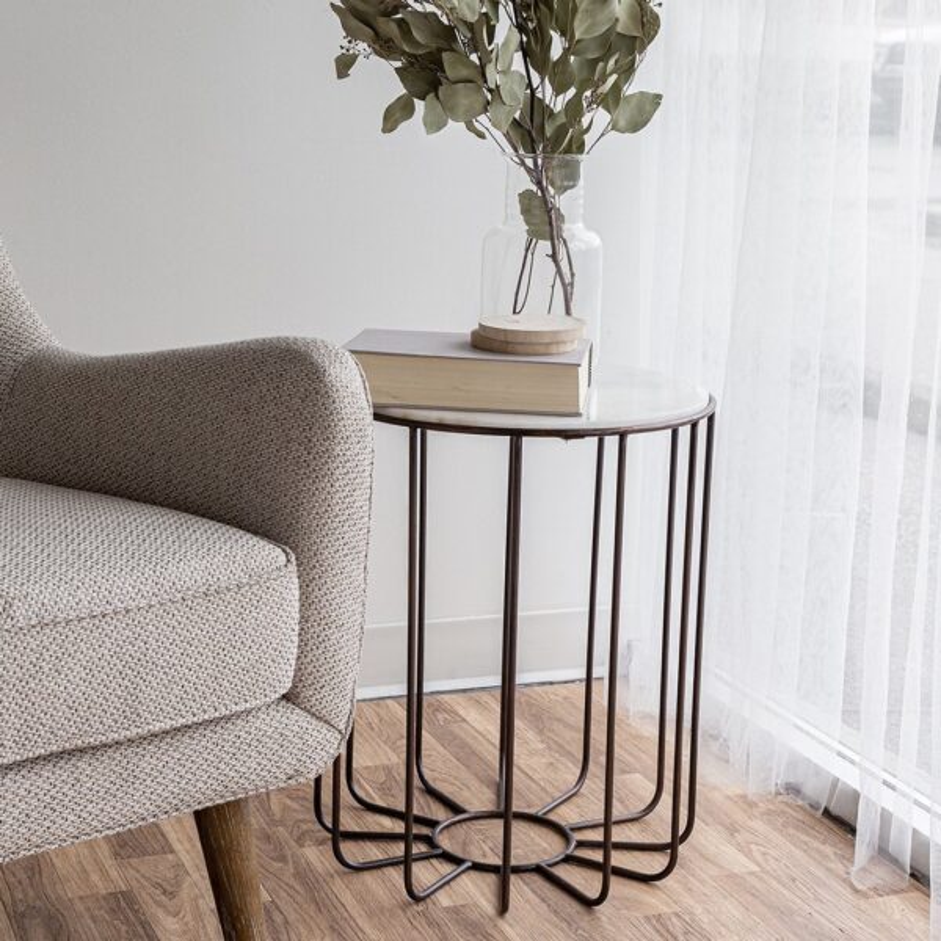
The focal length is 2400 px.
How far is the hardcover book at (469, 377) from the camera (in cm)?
241.0
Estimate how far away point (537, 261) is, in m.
2.49
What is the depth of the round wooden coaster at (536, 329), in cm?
245.1
